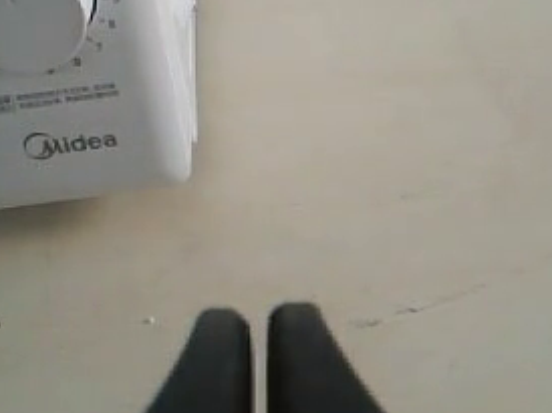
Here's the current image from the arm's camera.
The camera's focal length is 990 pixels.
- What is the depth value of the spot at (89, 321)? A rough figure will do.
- 373 millimeters.
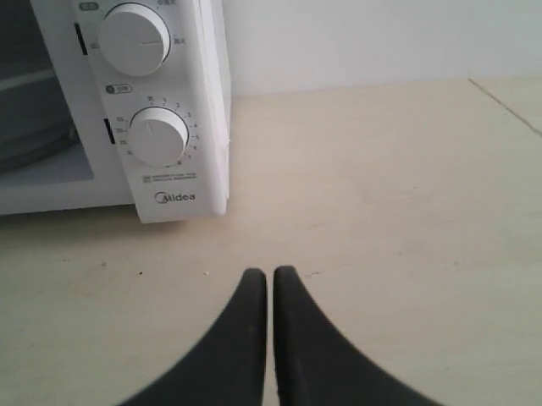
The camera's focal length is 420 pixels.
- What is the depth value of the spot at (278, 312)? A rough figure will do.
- 93 millimeters.
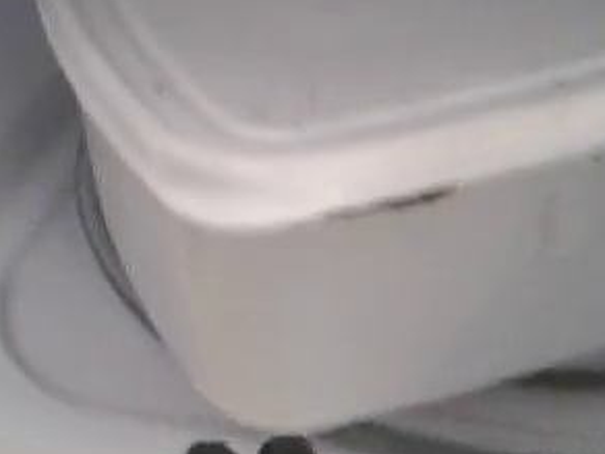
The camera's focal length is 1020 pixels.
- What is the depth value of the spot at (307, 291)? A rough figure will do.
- 188 millimeters.
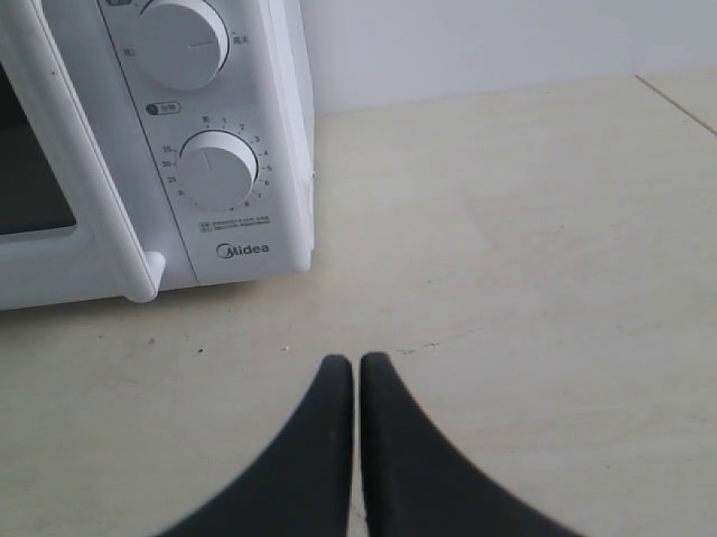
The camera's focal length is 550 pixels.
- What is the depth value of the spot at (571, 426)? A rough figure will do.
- 296 millimeters.
